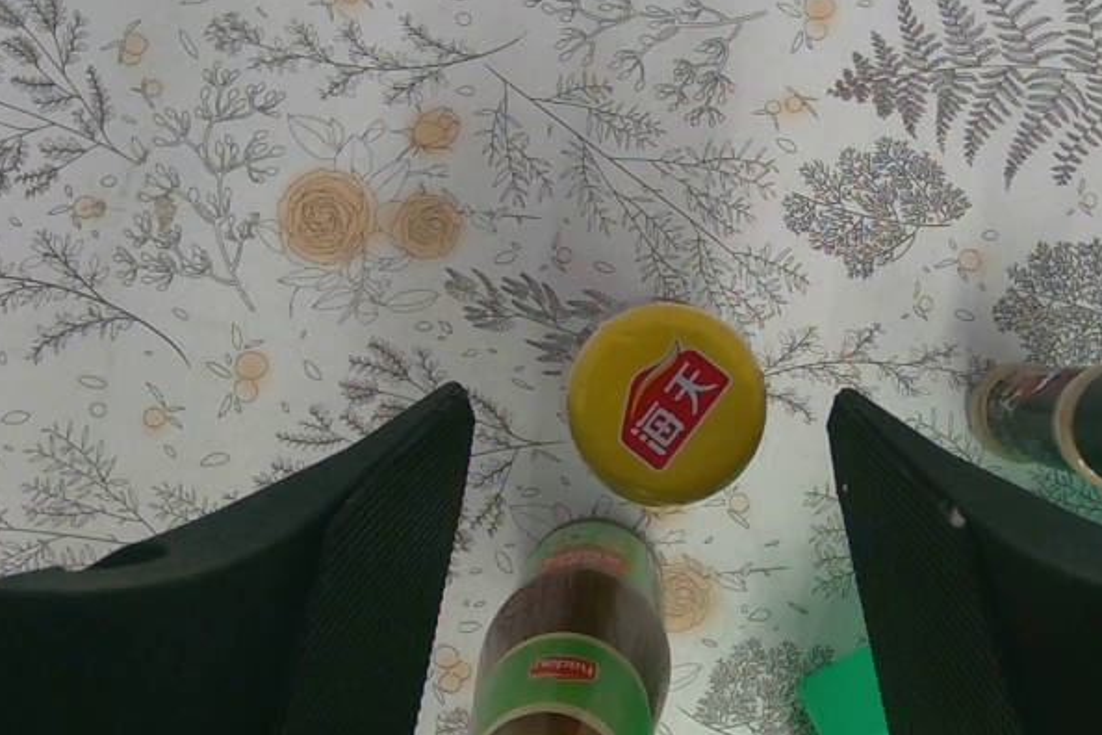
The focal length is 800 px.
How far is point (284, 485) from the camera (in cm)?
9.5
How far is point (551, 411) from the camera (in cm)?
31.5
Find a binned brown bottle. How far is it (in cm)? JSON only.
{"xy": [576, 654], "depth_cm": 17.7}
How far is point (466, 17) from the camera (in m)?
0.33
